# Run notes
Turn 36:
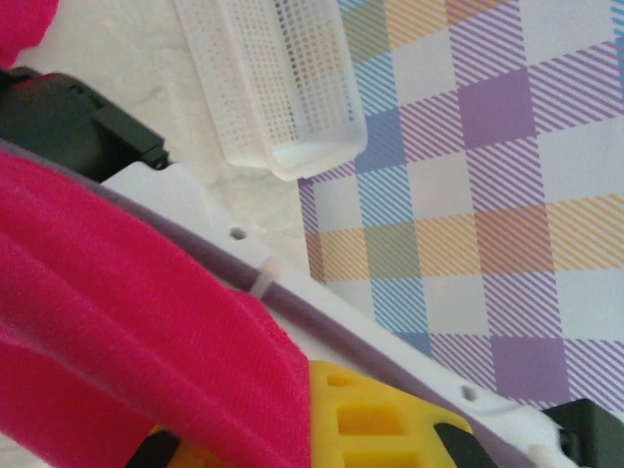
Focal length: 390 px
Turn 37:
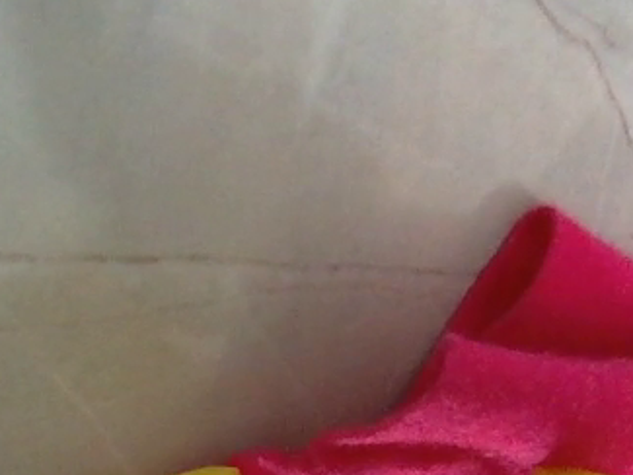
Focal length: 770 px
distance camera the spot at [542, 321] approximately 3.9 inches
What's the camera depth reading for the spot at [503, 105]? approximately 3.6 inches
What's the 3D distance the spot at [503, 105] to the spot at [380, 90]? approximately 0.7 inches
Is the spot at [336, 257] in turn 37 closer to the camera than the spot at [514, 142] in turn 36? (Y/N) Y
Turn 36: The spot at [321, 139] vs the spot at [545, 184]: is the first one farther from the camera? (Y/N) Y
